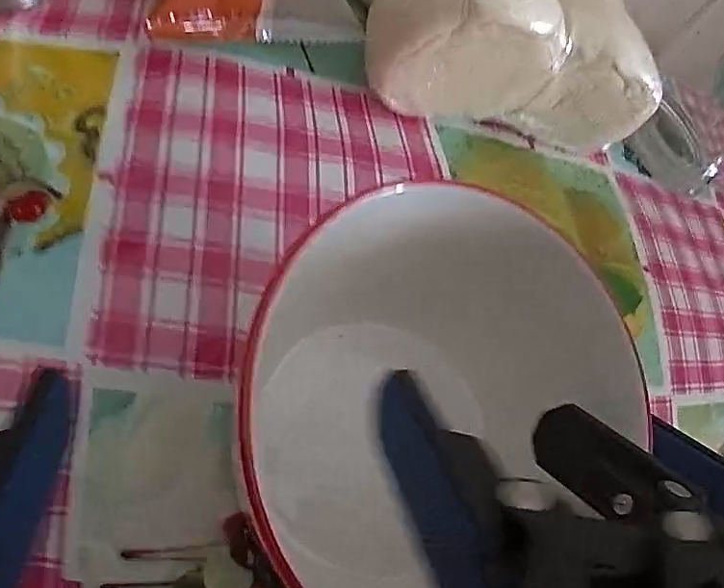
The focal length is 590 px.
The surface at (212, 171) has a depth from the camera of 19 centimeters.
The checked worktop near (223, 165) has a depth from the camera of 19 centimeters.
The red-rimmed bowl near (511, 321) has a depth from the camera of 17 centimeters.
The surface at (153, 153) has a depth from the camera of 18 centimeters.
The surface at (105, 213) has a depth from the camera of 17 centimeters.
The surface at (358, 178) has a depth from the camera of 21 centimeters.
